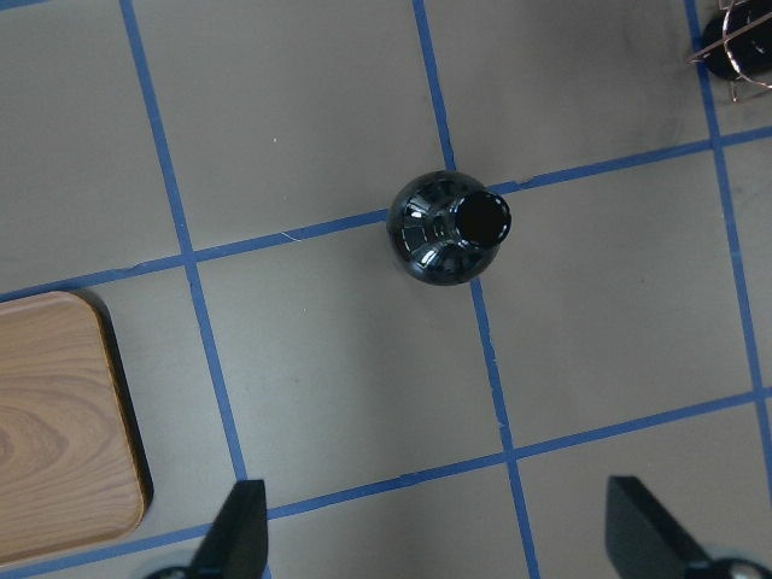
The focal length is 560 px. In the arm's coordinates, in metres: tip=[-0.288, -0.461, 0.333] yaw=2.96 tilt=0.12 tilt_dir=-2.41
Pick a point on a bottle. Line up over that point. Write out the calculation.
Bottle: pixel (446, 223)
Where the gripper would land: (379, 348)
Gap right in the picture ≈ 0.023 m
Gap up in the picture ≈ 0.087 m
Picture right, in the arm's axes = (cos(yaw), sin(yaw)) = (cos(2.96), sin(2.96)) = (-0.984, 0.181)
Picture up, in the arm's axes = (-sin(yaw), cos(yaw)) = (-0.181, -0.984)
Move = gap right × picture right + gap up × picture up = 0.023 × (-0.984, 0.181) + 0.087 × (-0.181, -0.984) = (-0.038, -0.081) m
New position = tip + move = (-0.288, -0.461) + (-0.038, -0.081) = (-0.326, -0.542) m
Distance to move = √((-0.038)² + (-0.081)²) = 0.089 m
Lined up already (within 0.02 m)? 0.089 ≥ 0.02, so no
